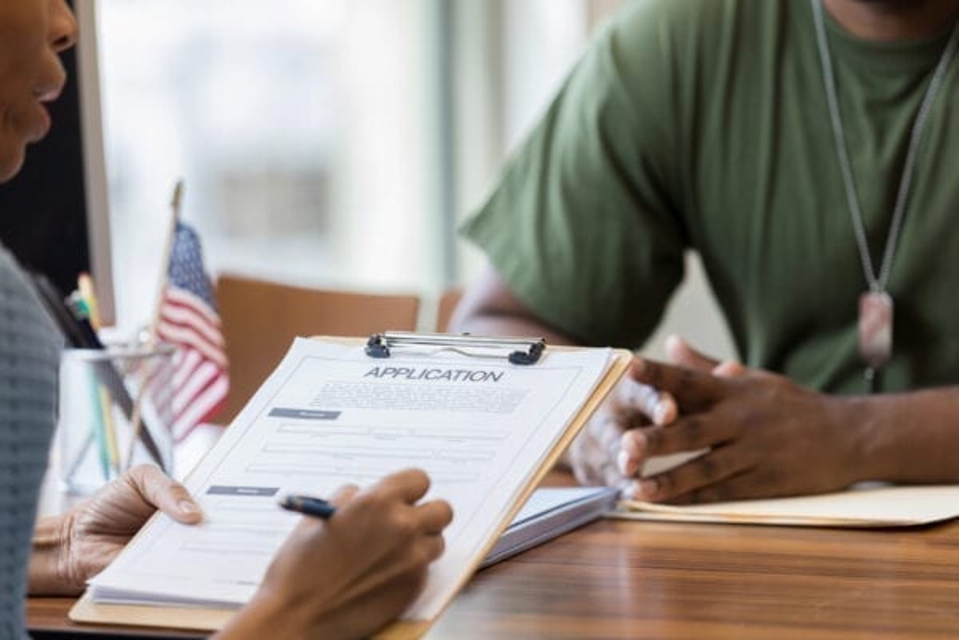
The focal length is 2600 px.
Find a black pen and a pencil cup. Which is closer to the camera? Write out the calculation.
Black pen: pixel (309, 506), depth ≈ 141.6 cm
Pencil cup: pixel (112, 415), depth ≈ 187.1 cm
Compare the depths: 141.6 < 187.1
Closer: black pen
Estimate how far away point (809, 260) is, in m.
2.234
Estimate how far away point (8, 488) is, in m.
1.318
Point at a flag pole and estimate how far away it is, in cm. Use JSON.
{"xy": [154, 317], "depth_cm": 197.9}
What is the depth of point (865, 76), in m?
2.230
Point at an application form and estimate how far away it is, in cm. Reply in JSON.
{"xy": [360, 445], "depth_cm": 157.2}
